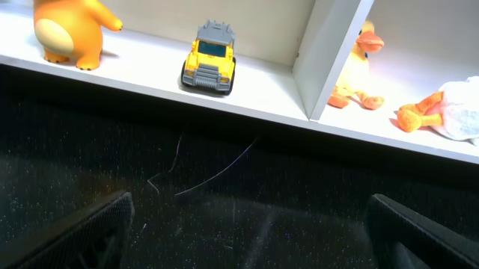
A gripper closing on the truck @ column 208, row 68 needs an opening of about 5.2 centimeters.
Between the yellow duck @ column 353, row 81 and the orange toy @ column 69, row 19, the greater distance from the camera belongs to the yellow duck.
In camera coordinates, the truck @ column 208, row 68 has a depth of 27.4 centimeters.
